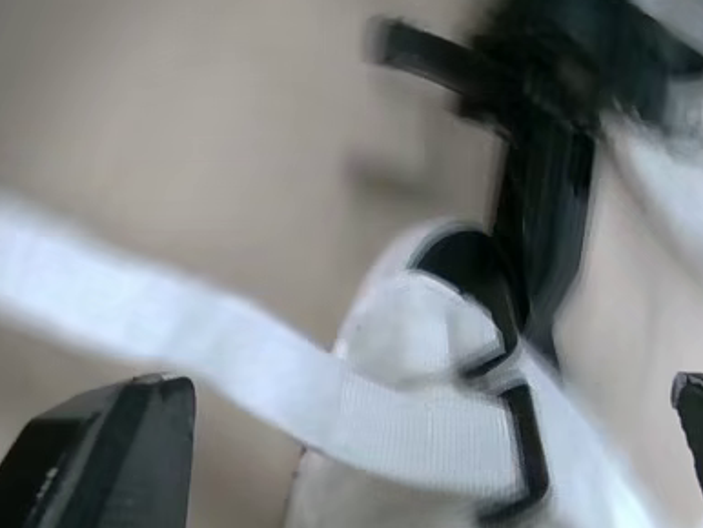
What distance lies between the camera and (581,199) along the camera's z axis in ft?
0.685

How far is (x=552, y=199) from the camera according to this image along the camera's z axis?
208mm

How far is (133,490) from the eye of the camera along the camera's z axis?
0.074m

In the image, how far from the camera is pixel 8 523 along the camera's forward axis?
0.060 meters

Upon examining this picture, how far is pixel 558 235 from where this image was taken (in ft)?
0.668

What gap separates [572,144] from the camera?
211mm

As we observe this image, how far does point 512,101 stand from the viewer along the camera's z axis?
211 millimetres

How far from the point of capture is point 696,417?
94 millimetres
